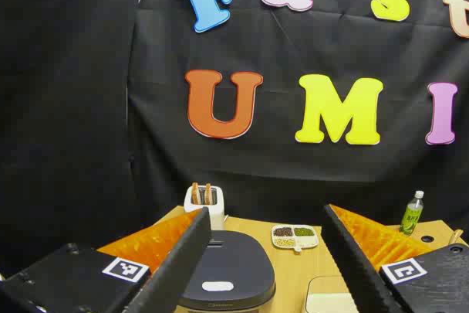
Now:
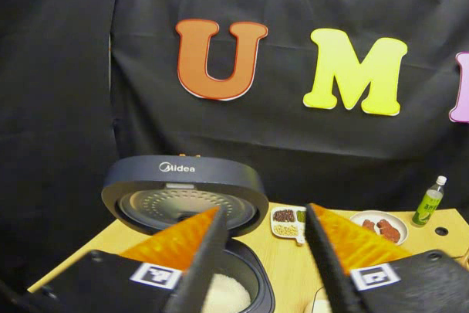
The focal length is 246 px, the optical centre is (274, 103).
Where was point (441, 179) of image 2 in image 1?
[419, 193]
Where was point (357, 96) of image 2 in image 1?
[341, 130]
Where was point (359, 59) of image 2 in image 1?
[341, 98]
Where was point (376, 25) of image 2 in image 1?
[354, 68]
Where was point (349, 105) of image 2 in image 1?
[334, 138]
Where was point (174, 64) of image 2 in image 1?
[185, 108]
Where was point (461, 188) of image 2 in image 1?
[447, 202]
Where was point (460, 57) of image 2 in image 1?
[431, 87]
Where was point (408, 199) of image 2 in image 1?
[396, 214]
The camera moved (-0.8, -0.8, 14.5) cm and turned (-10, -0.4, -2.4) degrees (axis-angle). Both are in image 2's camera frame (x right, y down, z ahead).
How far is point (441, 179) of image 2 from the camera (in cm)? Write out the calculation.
Match in image 1: (419, 193)
Lens distortion: too large to triangulate
Depth ~ 56.0 cm
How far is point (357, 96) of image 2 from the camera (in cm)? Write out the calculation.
Match in image 1: (341, 130)
Lens distortion: small
With the camera's turn undone = (341, 130) rotated by (10, 0.4, 2.4) degrees = (342, 90)
Parallax in x = 342 - 357 = -15 px
Pixels from centre = 342 - 274 = 68 px
Depth = (focal length * move right - pixels from centre * move ahead) / parallax = (246 * (-0.8) - 68 * 14.5) / (-15) = (-196.8 - 986) / (-15) = -1182.8 / (-15) = 78.9 cm
